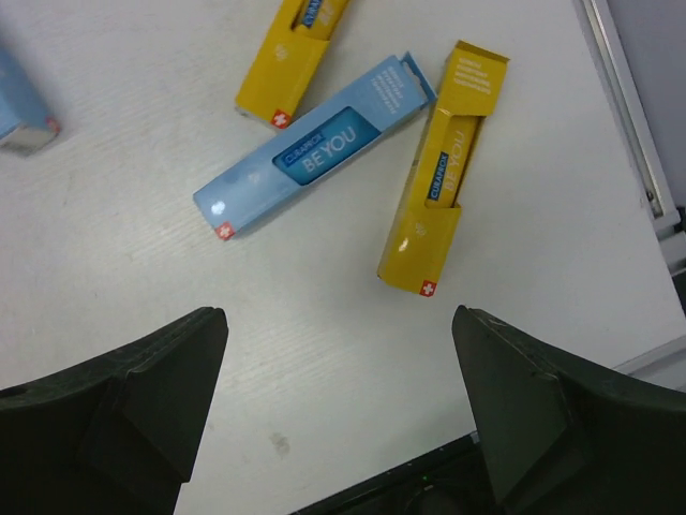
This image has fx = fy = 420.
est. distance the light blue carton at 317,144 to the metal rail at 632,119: 24.1 cm
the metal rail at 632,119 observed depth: 31.5 cm
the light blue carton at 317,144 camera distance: 27.5 cm
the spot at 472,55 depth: 26.5 cm
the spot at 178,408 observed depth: 10.9 cm
